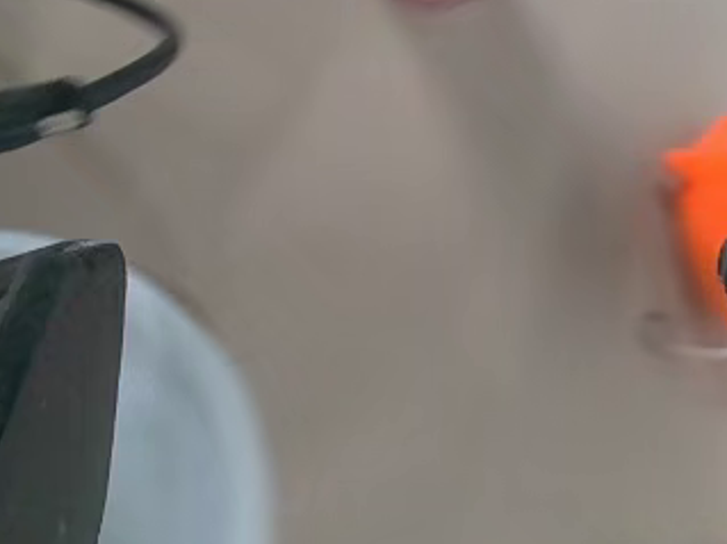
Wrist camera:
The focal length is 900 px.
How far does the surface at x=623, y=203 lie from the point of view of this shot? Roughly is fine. About 16 in.
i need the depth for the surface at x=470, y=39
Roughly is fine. About 15 in.
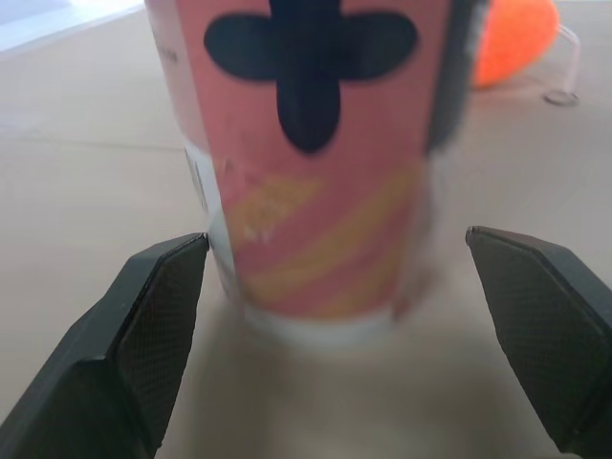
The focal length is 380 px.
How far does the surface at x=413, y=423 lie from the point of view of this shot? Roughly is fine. About 3 in.
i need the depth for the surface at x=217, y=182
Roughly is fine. About 3 in.
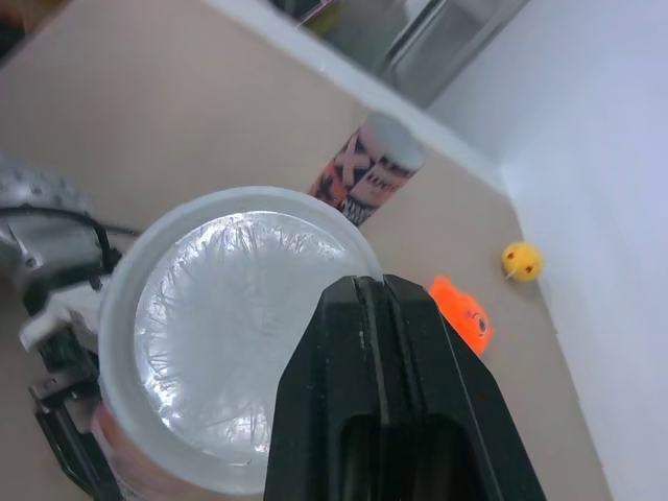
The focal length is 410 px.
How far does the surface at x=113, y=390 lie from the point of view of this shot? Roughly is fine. About 4 in.
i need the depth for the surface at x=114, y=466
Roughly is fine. About 9 in.
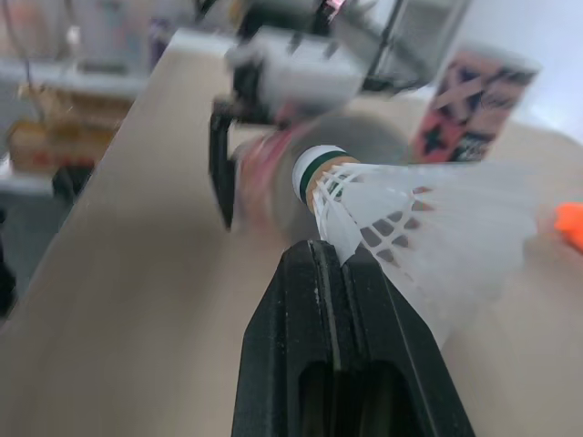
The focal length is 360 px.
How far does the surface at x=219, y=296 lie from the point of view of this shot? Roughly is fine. About 9 in.
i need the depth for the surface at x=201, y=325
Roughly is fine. About 8 in.
